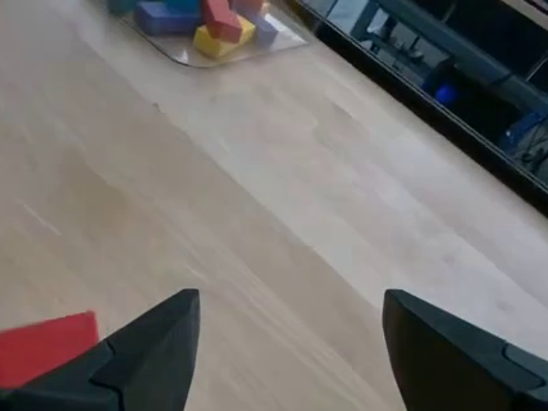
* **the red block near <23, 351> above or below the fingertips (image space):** below
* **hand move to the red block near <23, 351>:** left by 90 millimetres, down by 33 millimetres and forward by 23 millimetres
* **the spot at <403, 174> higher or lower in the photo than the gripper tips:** higher
